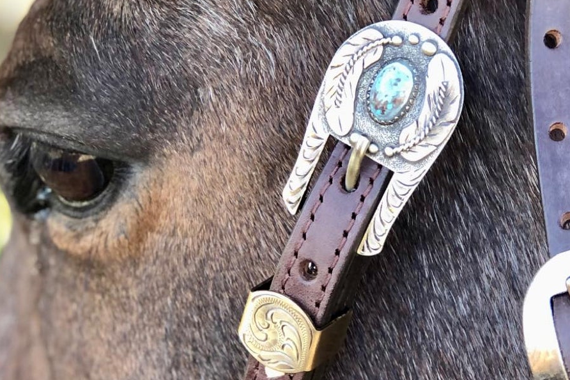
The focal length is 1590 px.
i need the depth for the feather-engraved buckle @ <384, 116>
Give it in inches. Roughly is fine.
~20 inches

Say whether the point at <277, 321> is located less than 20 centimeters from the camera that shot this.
no

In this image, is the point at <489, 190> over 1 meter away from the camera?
no

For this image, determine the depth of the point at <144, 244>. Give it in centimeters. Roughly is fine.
~56 centimeters

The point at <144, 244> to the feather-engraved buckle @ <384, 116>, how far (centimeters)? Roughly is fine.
~11 centimeters

